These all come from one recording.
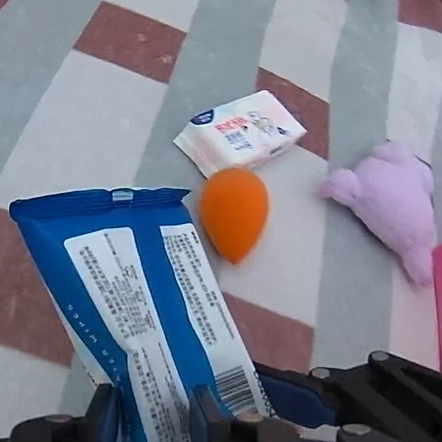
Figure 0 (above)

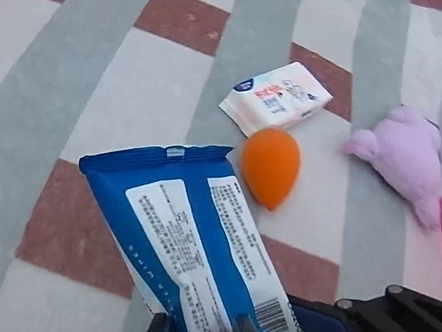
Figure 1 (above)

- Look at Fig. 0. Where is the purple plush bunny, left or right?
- Right.
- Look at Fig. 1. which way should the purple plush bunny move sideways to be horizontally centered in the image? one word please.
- Left.
